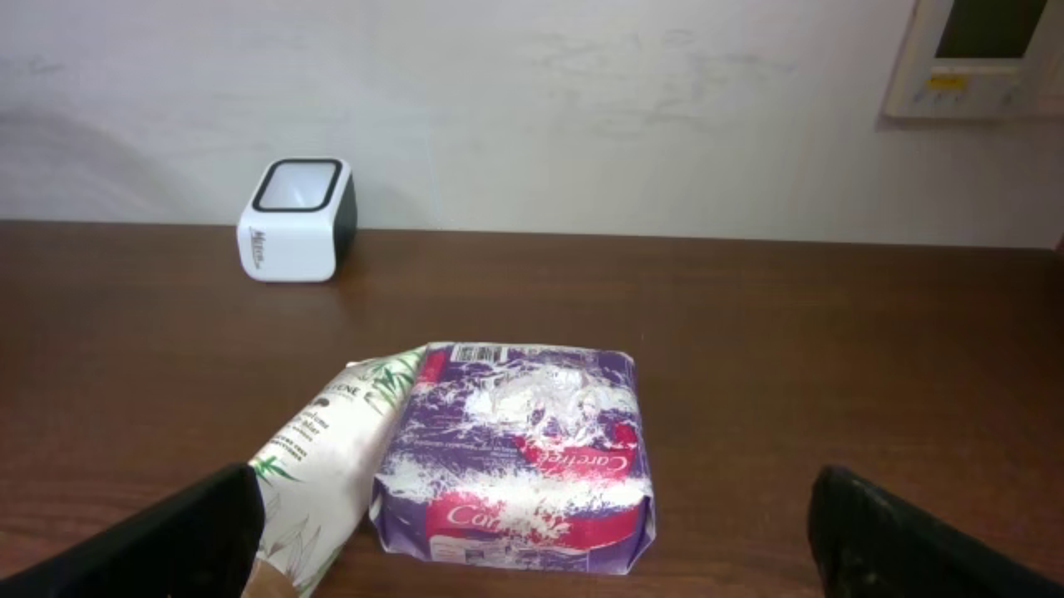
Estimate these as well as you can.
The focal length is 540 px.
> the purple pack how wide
Approx. 12 cm
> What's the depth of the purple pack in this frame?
Approx. 24 cm
